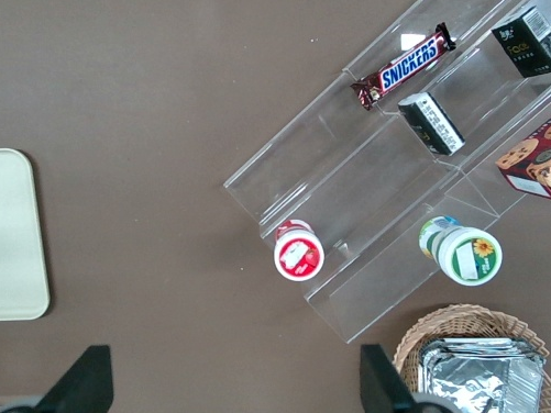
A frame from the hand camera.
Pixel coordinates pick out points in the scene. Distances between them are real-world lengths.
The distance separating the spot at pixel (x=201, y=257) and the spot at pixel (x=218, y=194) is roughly 9.7 centimeters.
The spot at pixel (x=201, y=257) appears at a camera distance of 64.4 centimeters.
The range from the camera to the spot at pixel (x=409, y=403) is 10.7 centimeters.
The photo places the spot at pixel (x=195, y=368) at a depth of 67.7 centimeters.
